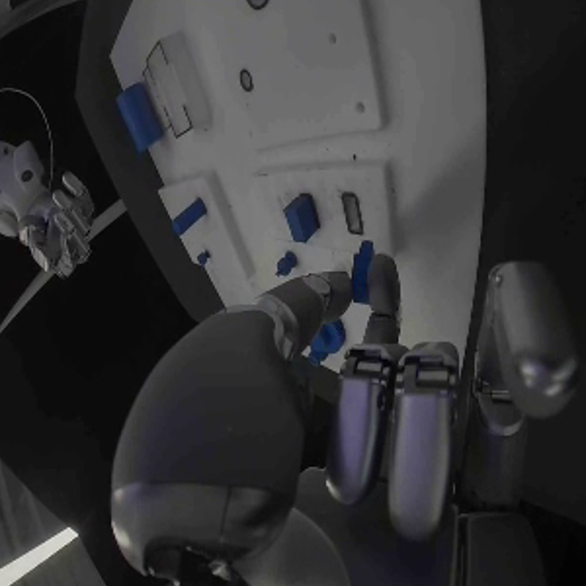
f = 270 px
farther from camera: the point at column 241, row 32 or the point at column 231, row 127?
(1) the point at column 241, row 32
(2) the point at column 231, row 127
=> (2)
Camera distance of the point at column 381, row 24?
(1) 210mm
(2) 46mm
(3) 449mm
(4) 98mm
=> (4)
Does the camera see the point at column 350, row 147 at a greater distance than the point at column 403, row 274?
(1) Yes
(2) No
=> (2)
Quick one: depth of the point at column 483, row 190?
(1) 107mm
(2) 68mm
=> (1)
does the point at column 506, row 194 sit further than 50mm away from the lens
(1) No
(2) Yes
=> (2)
Please compute the straight-line distance between the point at column 506, row 194 and the point at column 483, row 190.
=> 12mm
